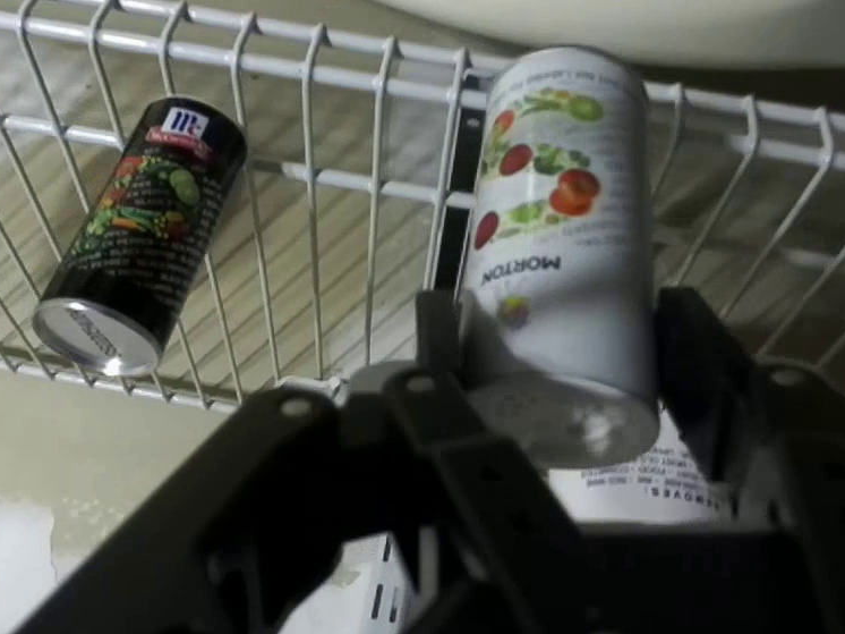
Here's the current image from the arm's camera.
Compute the real length of the white container. Use centimeters.
=> 9.7
Estimate depth: the white container. Use centimeters.
=> 16.9
Tell me the width of the white container in the real world. Use centimeters.
=> 3.9
